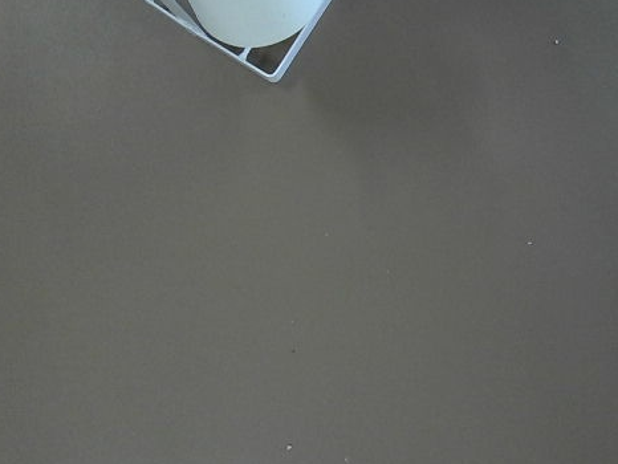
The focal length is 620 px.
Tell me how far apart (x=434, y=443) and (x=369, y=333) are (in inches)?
3.15

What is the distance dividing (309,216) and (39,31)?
0.23 metres

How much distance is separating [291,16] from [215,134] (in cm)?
12.5

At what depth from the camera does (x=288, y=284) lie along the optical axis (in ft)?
1.34

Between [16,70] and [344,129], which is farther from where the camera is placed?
[16,70]

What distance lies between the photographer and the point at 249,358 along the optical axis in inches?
16.11

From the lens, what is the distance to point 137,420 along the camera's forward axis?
0.42 meters

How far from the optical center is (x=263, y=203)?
0.41m

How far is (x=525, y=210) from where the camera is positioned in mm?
389

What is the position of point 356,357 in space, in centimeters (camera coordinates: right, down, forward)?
(3.1, 8.1, 40.1)

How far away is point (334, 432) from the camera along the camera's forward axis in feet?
1.32

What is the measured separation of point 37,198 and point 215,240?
127 millimetres

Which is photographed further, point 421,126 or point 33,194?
point 33,194

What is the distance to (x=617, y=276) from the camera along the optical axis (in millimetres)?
381

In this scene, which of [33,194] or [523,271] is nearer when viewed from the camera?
[523,271]

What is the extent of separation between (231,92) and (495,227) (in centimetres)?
19.6

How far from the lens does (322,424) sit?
1.320 ft

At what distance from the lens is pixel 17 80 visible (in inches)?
17.11

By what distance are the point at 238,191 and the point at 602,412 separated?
0.893 feet

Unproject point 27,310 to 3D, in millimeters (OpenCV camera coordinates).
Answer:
(-189, 53, 429)

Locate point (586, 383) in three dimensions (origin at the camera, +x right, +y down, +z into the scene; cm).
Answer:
(17.5, 9.6, 38.2)
